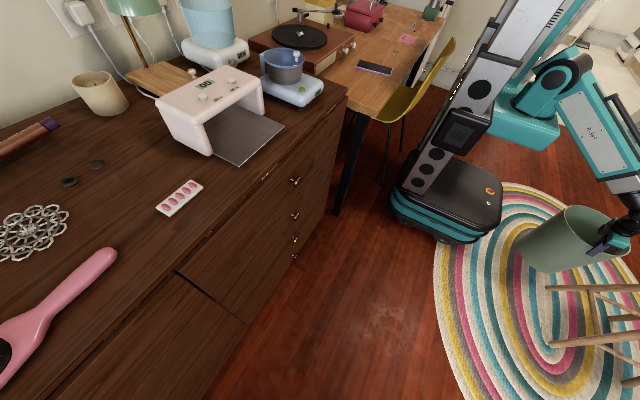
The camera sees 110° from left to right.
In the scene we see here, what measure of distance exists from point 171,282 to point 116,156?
0.305 m

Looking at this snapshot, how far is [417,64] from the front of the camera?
64.58 inches

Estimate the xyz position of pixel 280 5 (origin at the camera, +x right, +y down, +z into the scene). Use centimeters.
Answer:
(-18.4, -90.4, 104.5)

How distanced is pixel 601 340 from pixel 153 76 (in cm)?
188.4

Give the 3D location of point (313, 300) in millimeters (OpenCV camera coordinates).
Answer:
(-32, 494, 1105)

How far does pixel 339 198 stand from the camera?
1244mm

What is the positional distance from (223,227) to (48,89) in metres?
0.568

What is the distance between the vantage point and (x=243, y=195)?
45.0 cm

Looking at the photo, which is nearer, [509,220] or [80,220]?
[80,220]

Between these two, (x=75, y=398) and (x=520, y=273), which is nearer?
(x=75, y=398)

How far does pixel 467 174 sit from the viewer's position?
1331mm

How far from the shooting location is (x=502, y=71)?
693 millimetres

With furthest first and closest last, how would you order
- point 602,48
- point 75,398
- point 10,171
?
point 602,48
point 10,171
point 75,398

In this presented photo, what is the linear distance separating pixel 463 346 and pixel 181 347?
1177 millimetres

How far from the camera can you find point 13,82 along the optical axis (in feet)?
1.583

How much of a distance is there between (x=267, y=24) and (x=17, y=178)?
1030 millimetres

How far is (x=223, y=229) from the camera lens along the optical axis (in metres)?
0.423

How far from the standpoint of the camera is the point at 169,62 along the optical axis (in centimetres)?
69.4

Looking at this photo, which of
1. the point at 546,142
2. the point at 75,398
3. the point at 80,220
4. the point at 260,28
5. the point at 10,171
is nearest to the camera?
the point at 75,398

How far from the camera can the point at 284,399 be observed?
34.89 inches

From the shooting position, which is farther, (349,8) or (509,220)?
(509,220)

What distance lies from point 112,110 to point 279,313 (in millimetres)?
961

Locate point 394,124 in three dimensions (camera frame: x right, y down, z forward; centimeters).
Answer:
(66.9, -67.8, 201.9)
